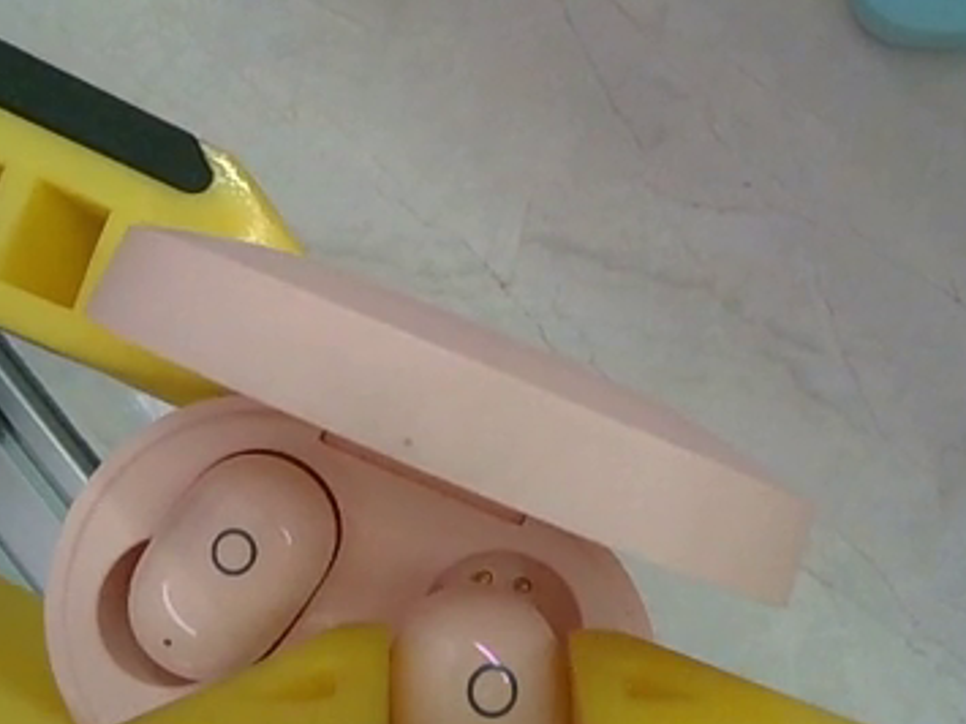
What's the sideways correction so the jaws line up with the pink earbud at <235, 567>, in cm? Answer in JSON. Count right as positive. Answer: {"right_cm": -2.2}
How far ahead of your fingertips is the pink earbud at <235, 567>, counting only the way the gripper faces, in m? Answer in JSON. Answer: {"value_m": 0.005}
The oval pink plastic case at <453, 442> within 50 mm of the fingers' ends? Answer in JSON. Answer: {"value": true}
